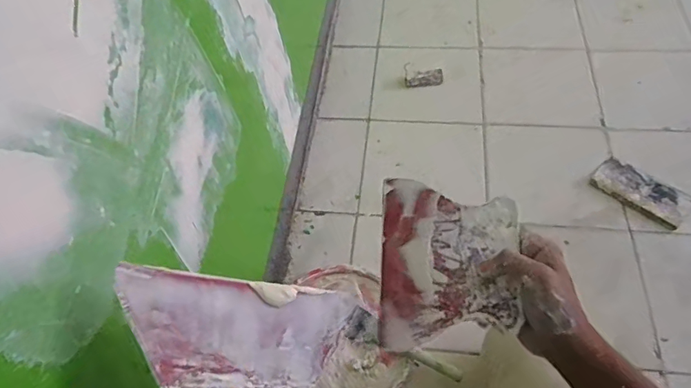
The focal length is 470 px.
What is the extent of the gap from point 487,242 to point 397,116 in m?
0.90

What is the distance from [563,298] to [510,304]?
0.05 metres

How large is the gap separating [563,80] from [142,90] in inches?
51.02

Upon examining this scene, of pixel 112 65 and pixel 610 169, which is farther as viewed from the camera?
pixel 610 169

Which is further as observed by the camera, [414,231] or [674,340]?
[674,340]

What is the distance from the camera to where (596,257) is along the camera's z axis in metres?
0.98

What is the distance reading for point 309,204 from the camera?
1.13m

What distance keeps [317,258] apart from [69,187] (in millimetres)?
702

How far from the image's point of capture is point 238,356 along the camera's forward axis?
399 millimetres

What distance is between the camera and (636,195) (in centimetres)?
106.7

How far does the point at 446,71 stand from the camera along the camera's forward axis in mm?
1309

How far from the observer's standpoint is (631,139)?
113.6cm

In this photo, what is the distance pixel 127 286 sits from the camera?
366 mm

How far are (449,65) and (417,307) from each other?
1008 millimetres

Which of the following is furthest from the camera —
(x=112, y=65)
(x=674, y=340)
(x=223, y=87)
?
(x=674, y=340)

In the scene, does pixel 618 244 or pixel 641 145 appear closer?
pixel 618 244

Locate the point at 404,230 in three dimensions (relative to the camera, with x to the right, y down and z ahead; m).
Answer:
(0.059, 0.037, 0.477)

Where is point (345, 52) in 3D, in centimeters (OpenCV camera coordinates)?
(0.1, -41.1, 139.0)

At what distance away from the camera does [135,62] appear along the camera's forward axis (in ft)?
1.51

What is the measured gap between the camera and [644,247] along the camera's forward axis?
3.229 feet

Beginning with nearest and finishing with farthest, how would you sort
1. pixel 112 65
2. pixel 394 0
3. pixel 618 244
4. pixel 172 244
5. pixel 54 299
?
pixel 54 299 → pixel 112 65 → pixel 172 244 → pixel 618 244 → pixel 394 0

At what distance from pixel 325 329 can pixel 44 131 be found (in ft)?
0.94

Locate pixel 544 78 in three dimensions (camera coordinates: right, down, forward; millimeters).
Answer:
(610, -355, 1466)
